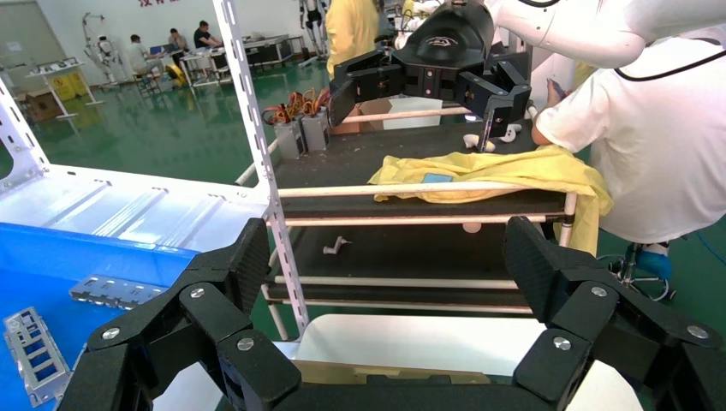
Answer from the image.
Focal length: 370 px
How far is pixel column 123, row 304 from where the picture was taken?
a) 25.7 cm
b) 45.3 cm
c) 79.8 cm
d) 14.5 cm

b)

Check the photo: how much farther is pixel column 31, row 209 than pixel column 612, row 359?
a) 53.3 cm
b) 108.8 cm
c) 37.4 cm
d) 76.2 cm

a)

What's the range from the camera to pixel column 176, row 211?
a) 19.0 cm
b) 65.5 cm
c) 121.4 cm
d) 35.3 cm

b)

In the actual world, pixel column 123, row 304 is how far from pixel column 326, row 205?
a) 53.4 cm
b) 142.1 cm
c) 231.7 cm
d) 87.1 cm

d)

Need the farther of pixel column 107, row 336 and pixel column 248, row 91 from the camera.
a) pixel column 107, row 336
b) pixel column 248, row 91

b)

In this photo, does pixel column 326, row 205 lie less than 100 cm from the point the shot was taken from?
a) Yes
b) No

b)

